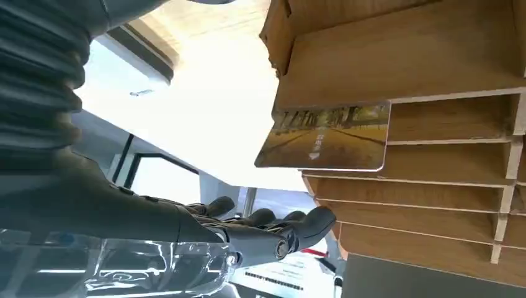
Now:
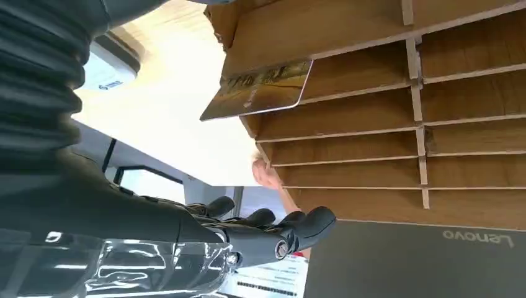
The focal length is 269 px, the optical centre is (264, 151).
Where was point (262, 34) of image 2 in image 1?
[325, 63]
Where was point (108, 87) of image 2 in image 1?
[139, 94]
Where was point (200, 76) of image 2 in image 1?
[234, 86]
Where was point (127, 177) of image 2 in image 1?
[143, 164]
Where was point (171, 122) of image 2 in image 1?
[198, 127]
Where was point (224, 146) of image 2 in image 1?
[249, 152]
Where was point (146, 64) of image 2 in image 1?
[179, 71]
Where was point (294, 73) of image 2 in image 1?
[369, 119]
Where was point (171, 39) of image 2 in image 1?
[209, 49]
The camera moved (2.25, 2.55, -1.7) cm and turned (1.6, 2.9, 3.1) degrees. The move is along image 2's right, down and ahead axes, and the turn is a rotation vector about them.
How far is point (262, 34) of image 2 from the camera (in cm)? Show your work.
Same point in image 1: (325, 63)
Lens distortion: small
Without the rotation = (325, 63) rotated by (-1.6, -2.9, -3.1) degrees = (306, 69)
Shift in x = 306 - 262 = 44 px
Pixels from centre = 306 - 264 = 42 px
Depth = (focal length × move right - pixels from centre × move ahead) / shift = (269 × 2.25 - 42 × (-1.7)) / 44 = (605.25 - (-71.4)) / 44 = 676.65 / 44 = 15.4 cm
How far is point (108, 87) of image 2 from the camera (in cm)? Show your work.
Same point in image 1: (139, 94)
Lens distortion: small
Without the rotation = (139, 94) rotated by (-1.6, -2.9, -3.1) degrees = (120, 108)
Shift in y = 108 - 87 = 21 px
Pixels from centre = 108 - 151 = -43 px
Depth = (focal length × move down - pixels from centre × move ahead) / shift = (269 × 2.55 - (-43) × (-1.7)) / 21 = (685.95 - 73.1) / 21 = 612.85 / 21 = 29.2 cm
